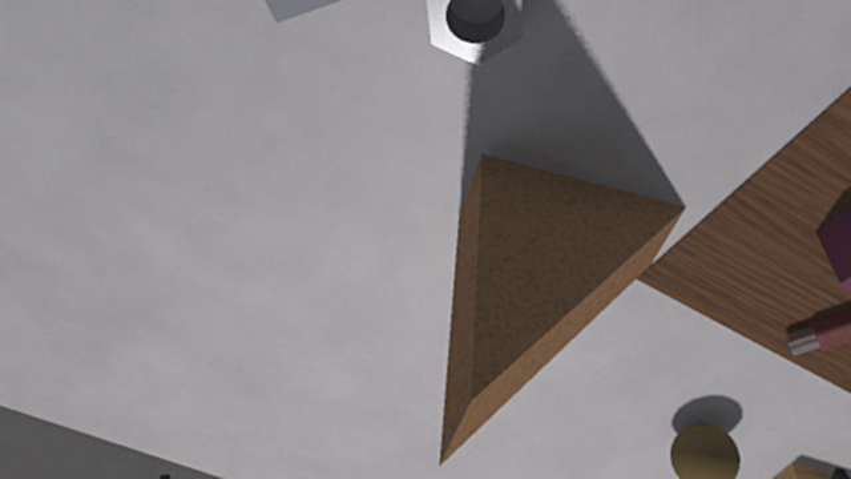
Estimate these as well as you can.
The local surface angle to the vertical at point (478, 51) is 89 deg.
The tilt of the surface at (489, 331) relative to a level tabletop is 90 deg.
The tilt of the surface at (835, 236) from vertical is 0 deg.
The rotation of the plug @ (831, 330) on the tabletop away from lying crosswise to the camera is 35 deg.
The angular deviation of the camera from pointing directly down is 41 deg.
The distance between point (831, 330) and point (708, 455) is 0.110 m.
